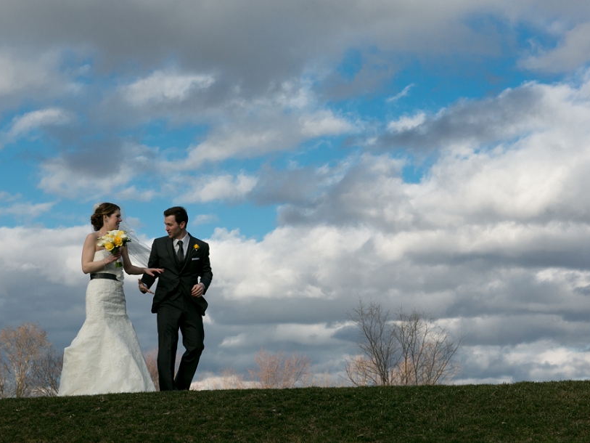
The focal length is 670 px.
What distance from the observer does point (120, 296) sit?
11508 millimetres

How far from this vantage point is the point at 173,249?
11461mm

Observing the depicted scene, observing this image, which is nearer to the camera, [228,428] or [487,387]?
[228,428]

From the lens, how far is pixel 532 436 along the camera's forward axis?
9.35 m

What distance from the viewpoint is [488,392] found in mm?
11205

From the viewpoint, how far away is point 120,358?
431 inches

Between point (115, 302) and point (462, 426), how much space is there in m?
6.00

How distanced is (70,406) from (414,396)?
553 cm

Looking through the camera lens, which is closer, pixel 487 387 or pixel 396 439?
pixel 396 439

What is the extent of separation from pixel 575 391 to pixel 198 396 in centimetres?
635

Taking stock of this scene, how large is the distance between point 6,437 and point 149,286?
3.26 m

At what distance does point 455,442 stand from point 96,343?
19.4 feet

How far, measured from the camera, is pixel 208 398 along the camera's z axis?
1063 centimetres

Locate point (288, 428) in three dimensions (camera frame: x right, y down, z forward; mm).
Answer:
(-94, 2958, 9492)

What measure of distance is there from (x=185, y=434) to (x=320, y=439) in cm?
189

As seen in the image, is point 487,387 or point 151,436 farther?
point 487,387

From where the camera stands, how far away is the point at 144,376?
11.2m

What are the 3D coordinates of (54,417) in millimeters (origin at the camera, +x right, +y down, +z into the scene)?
(-3646, 2971, 10035)

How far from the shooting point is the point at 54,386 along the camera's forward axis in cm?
3992

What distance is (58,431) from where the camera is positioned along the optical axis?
9.53 meters

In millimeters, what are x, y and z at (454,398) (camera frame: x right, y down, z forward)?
(2617, 2899, 10927)
